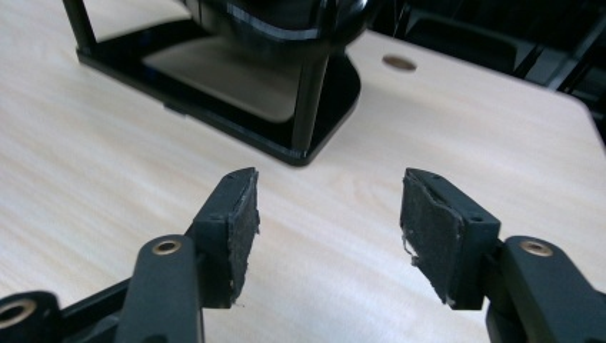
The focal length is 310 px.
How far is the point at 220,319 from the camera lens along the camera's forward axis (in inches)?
6.42

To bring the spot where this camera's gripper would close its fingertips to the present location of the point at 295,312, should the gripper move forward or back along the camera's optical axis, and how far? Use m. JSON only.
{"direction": "forward", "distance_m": 0.059}

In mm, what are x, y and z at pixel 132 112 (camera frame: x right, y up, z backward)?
(-149, 53, -272)

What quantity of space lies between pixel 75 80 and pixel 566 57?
5.929ft

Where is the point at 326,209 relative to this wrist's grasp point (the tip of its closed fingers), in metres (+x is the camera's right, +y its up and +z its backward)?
(0.009, -0.019, -0.114)

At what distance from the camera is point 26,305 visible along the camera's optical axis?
5.3cm

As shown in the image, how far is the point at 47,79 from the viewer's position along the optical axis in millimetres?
289

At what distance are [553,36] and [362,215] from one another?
1.664m

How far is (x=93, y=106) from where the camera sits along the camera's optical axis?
0.884 ft

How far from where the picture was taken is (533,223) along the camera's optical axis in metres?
0.248

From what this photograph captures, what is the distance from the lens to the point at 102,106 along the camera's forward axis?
271mm

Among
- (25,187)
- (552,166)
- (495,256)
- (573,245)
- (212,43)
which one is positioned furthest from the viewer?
(212,43)

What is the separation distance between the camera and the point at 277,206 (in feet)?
0.727

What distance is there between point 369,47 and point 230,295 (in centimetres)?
45.4

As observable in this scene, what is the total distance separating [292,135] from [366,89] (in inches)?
5.93

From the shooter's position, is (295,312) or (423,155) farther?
(423,155)

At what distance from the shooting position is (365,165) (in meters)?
0.268

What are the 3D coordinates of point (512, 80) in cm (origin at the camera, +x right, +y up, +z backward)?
(30.9, 13.4, -45.1)

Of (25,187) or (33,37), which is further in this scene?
(33,37)

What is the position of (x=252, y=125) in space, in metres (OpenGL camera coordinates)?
(-0.042, 0.040, -0.264)

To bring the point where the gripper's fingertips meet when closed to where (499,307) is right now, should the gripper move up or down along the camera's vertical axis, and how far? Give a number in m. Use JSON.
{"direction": "down", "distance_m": 0.021}

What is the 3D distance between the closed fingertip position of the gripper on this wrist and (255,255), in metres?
0.099

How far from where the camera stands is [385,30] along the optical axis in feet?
5.949

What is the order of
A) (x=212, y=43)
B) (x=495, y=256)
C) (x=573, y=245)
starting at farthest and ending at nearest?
(x=212, y=43)
(x=573, y=245)
(x=495, y=256)

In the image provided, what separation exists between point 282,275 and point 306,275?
1.5cm

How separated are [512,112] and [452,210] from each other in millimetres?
387

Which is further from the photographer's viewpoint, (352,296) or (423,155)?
(423,155)
